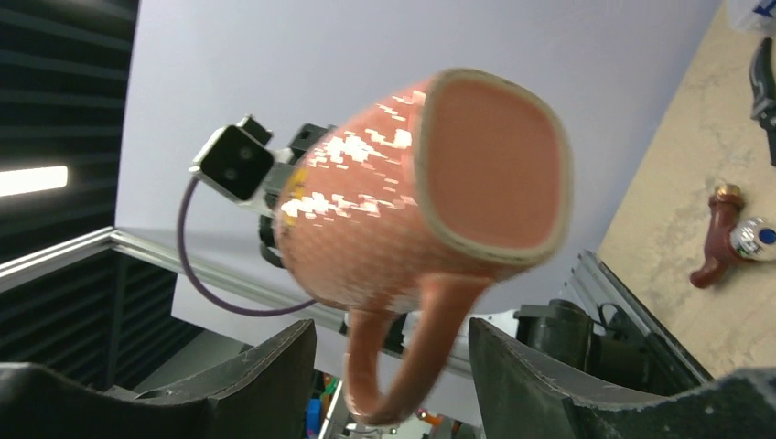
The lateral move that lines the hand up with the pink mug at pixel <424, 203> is 0.9 centimeters to the right.
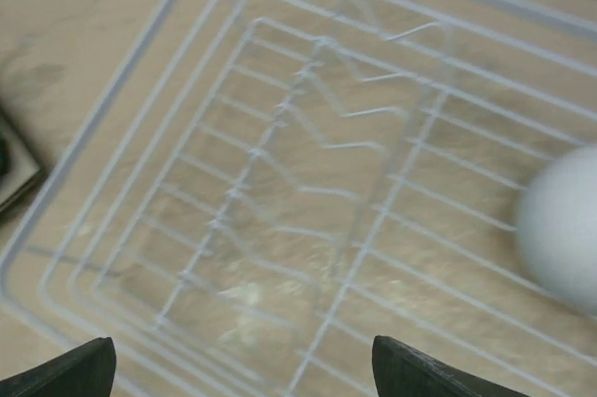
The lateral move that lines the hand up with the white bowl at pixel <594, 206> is 20.6 centimeters to the right.
